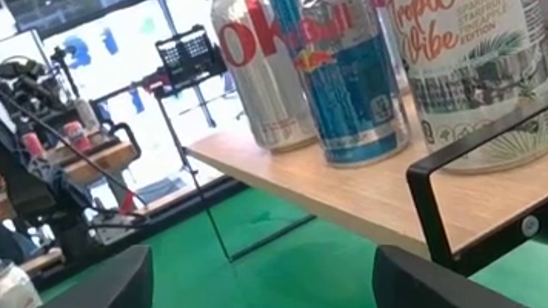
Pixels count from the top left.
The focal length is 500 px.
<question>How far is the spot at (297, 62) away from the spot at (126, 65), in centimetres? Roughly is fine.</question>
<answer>306cm</answer>
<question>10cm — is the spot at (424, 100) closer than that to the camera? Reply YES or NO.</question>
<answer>NO</answer>
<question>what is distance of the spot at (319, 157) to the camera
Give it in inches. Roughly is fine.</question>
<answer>13in</answer>
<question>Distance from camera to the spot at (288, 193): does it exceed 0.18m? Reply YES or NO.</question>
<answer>YES</answer>
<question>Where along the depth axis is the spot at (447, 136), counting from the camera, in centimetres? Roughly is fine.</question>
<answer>23cm</answer>
